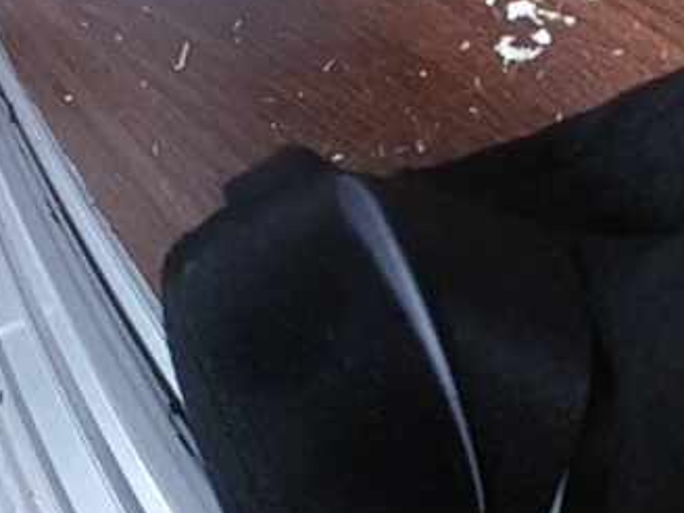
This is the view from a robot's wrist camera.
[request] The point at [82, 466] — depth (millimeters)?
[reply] Around 193 millimeters.
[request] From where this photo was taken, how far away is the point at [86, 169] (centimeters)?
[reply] 21.1 centimeters from the camera.
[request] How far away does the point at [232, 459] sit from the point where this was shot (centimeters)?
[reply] Around 7.7 centimeters.
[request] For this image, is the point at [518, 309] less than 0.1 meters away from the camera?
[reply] yes
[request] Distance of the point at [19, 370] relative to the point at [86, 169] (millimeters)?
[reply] Around 74 millimeters.
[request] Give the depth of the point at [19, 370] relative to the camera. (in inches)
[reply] That's 8.9 inches.
